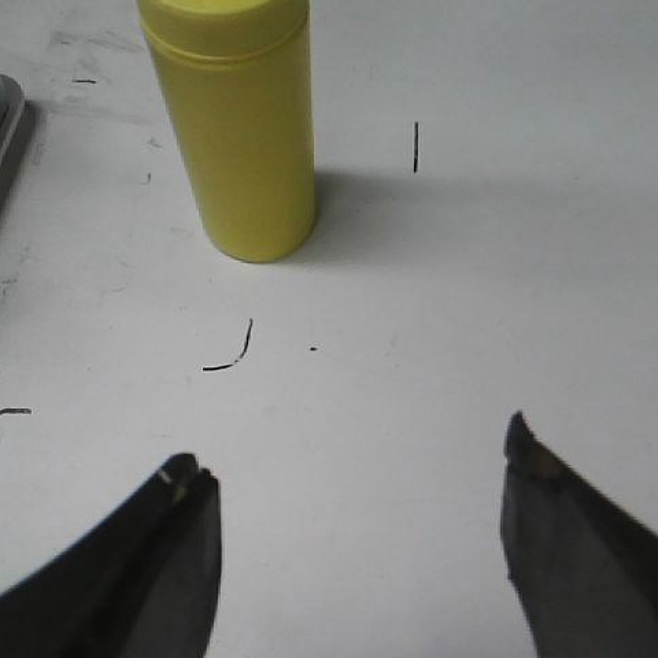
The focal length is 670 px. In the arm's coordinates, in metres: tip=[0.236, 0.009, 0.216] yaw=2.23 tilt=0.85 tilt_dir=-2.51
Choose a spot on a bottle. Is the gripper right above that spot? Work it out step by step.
Bottle: pixel (230, 58)
Where the gripper would land: (352, 604)
Gap right in the image ≈ -0.040 m
Gap up in the image ≈ 0.167 m
Image right, in the arm's axes = (cos(yaw), sin(yaw)) = (cos(2.23), sin(2.23)) = (-0.612, 0.790)
Image up, in the arm's axes = (-sin(yaw), cos(yaw)) = (-0.790, -0.612)
Move = gap right × image right + gap up × image up = -0.040 × (-0.612, 0.790) + 0.167 × (-0.790, -0.612) = (-0.107, -0.134) m
Goal = tip + move = (0.236, 0.009) + (-0.107, -0.134) = (0.129, -0.125) m
Length of the move = √((-0.107)² + (-0.134)²) = 0.171 m
Lined up (within 0.02 m)? 0.171 ≥ 0.02, so no
